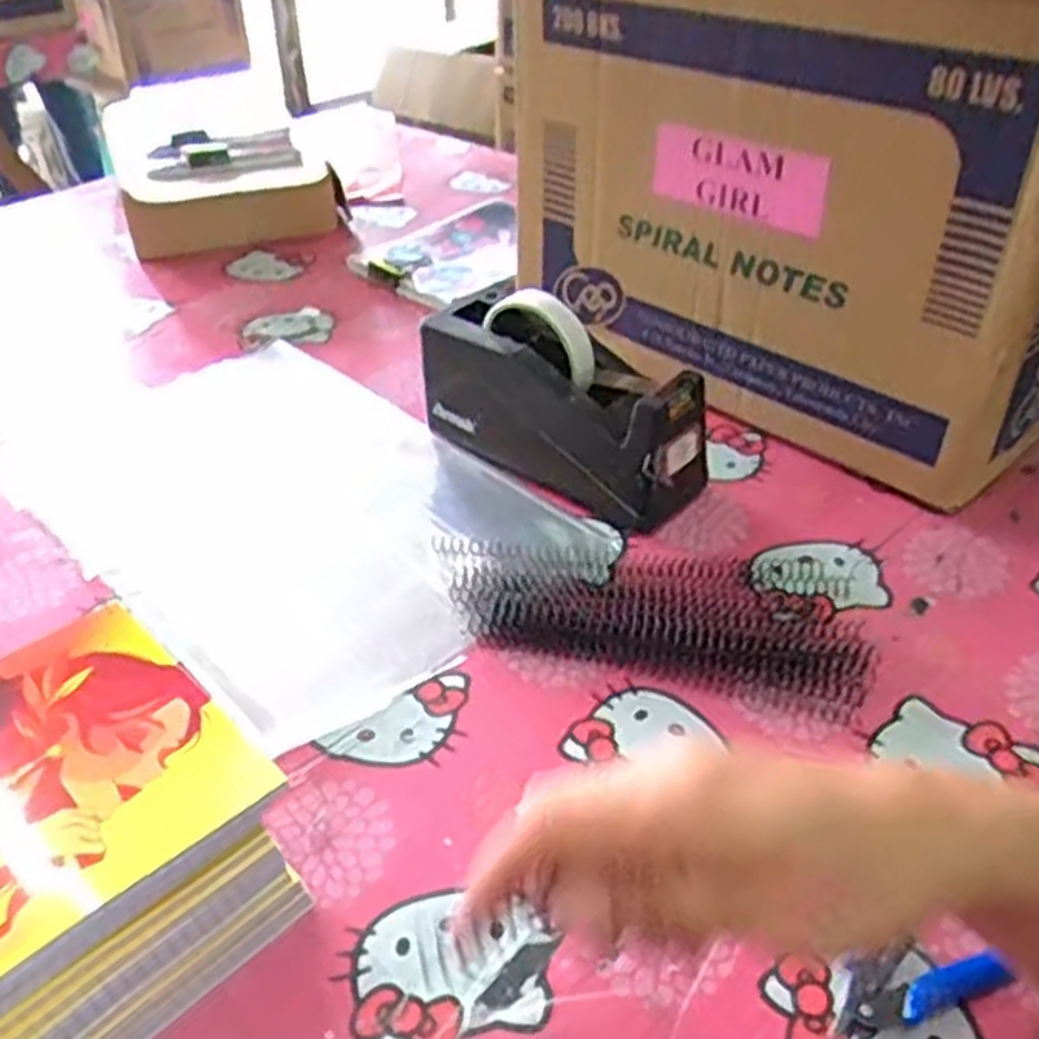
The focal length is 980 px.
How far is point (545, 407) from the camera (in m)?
0.622
